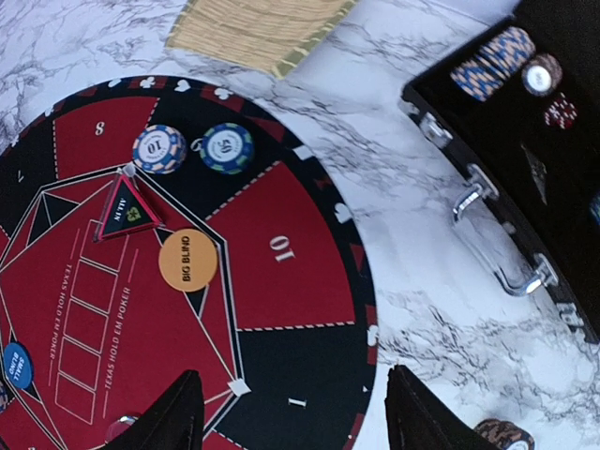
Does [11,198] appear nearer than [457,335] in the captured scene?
No

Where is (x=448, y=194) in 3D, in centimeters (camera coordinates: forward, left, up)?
(25.1, -13.2, 2.4)

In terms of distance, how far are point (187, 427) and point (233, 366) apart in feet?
0.509

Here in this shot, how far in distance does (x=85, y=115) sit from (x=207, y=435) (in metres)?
0.321

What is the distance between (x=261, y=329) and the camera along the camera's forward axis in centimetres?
23.1

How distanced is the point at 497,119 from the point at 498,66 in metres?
0.057

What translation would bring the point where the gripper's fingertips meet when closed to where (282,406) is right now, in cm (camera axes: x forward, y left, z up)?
(12.5, 0.9, -8.7)

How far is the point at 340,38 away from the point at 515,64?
0.179 meters

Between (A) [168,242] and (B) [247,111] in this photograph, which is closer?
(A) [168,242]

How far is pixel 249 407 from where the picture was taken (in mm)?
219

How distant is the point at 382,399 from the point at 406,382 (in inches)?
6.76

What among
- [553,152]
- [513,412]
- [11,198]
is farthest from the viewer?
[11,198]

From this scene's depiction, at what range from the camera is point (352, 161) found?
258mm

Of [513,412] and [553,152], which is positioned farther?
[553,152]

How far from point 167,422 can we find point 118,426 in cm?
22.5

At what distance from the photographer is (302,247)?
0.242m

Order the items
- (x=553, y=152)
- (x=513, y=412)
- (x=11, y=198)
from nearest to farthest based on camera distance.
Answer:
(x=513, y=412)
(x=553, y=152)
(x=11, y=198)

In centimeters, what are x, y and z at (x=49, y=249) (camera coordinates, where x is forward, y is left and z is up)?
(24.7, 23.1, -2.6)

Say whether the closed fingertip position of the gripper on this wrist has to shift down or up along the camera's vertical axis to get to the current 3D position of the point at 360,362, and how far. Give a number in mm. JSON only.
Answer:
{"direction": "down", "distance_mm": 53}

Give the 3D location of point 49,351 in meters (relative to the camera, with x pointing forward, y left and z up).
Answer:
(0.228, 0.228, -0.121)

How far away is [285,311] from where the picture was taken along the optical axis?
233mm

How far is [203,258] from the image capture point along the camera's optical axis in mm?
239

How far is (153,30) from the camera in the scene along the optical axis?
297 millimetres

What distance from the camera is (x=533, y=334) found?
22.4 cm

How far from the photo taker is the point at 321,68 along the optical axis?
278mm

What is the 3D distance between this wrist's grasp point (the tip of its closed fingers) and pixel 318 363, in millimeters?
143

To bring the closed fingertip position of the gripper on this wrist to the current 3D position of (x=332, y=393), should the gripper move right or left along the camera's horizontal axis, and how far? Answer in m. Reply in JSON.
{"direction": "right", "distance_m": 0.029}
